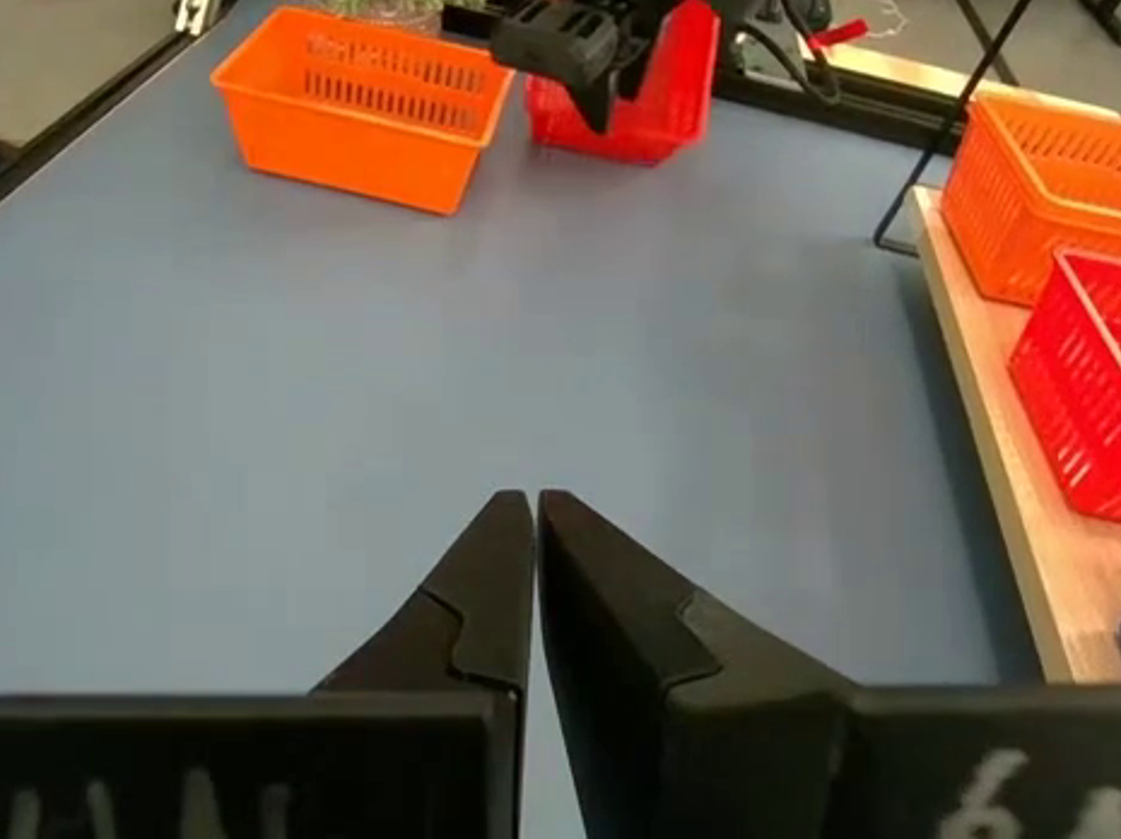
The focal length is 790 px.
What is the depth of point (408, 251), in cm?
42.1
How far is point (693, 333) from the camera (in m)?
0.410
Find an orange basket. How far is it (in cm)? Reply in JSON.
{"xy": [396, 131], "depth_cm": 40.4}
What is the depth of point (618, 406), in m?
0.368
